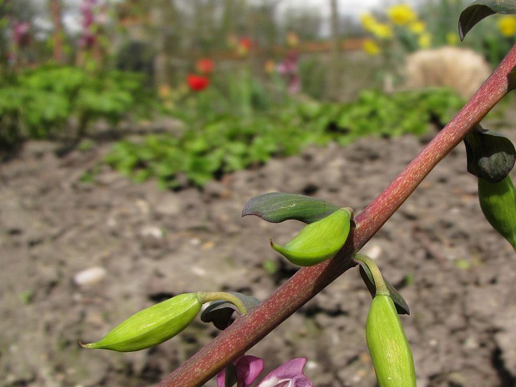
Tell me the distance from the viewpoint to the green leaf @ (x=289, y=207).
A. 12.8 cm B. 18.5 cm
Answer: A
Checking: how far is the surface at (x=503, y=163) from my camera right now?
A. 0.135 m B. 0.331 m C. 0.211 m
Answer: A
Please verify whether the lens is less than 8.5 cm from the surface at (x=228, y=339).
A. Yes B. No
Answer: B
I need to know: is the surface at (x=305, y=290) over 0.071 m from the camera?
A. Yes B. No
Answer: A
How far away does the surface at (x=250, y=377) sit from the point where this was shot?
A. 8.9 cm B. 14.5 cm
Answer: B
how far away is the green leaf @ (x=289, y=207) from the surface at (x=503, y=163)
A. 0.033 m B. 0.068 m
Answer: A
